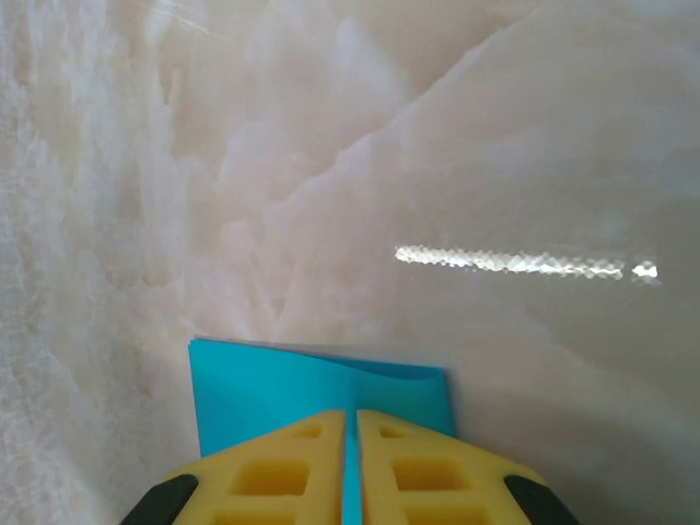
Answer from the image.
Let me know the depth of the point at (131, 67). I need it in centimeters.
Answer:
Close to 15.1 cm.
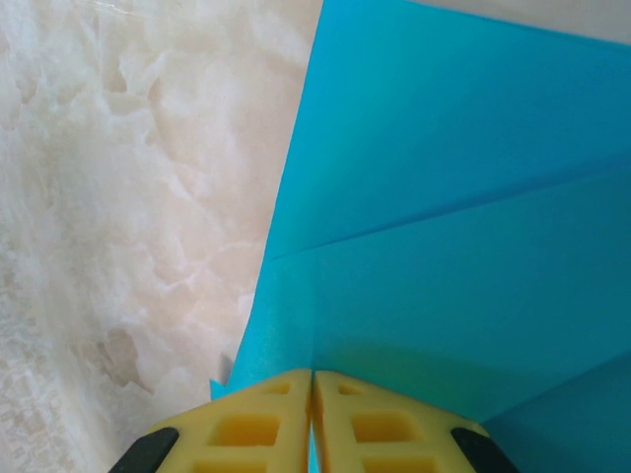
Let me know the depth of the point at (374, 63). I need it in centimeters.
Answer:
Close to 6.7 cm.
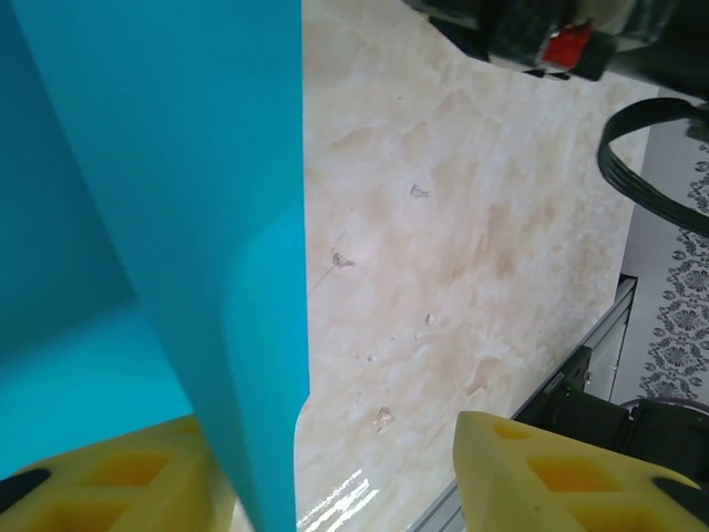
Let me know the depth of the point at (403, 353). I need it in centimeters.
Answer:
Close to 22.4 cm.
